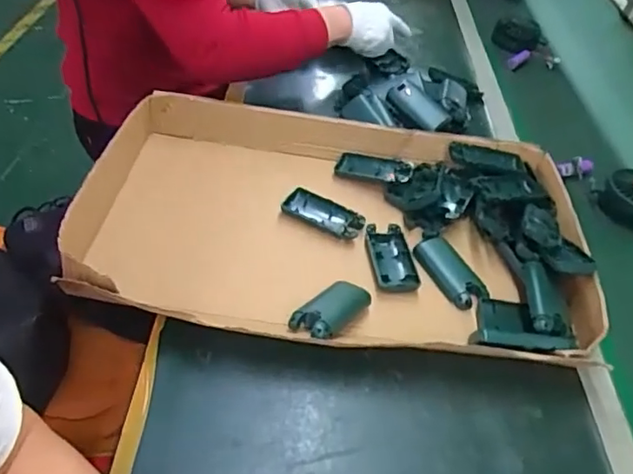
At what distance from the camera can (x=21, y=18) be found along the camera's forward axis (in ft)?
6.764

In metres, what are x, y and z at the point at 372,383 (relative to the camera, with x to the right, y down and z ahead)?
(0.050, 0.132, 0.503)

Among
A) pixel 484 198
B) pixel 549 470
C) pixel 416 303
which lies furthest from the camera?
pixel 484 198

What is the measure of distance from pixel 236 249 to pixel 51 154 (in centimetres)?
134.1

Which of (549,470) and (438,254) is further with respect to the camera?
(438,254)

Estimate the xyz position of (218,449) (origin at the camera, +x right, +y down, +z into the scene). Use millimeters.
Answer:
(-78, 169, 446)

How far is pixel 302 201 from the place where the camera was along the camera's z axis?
0.654 m

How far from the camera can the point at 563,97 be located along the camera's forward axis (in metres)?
0.993

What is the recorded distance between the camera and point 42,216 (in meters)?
0.719

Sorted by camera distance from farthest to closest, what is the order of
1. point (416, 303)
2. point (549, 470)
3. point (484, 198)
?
point (484, 198) > point (416, 303) > point (549, 470)

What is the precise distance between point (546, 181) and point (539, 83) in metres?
0.397

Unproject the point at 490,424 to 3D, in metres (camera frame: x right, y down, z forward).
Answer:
(0.152, 0.163, 0.487)

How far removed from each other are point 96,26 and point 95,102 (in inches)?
5.16

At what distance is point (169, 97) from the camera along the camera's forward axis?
691 millimetres

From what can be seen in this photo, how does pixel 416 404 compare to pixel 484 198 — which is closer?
pixel 416 404

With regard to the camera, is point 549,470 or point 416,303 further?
point 416,303

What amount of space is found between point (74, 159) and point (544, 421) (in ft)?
5.274

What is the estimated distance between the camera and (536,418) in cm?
49.5

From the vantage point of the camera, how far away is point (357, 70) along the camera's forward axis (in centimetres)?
90.0

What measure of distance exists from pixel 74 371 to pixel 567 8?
1.346 meters

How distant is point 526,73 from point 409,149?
436 millimetres

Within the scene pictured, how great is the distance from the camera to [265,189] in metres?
0.651

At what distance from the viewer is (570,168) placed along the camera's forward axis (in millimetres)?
746
